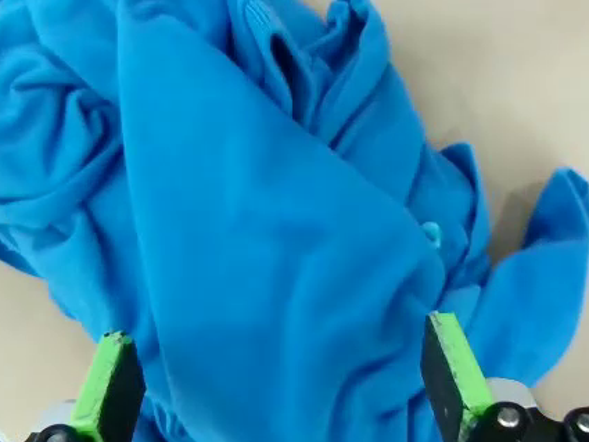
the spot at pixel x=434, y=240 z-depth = 196 mm
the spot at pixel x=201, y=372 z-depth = 152 mm
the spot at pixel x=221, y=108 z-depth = 147 mm
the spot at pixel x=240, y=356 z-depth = 153 mm
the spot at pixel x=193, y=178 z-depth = 147 mm
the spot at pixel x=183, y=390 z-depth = 152 mm
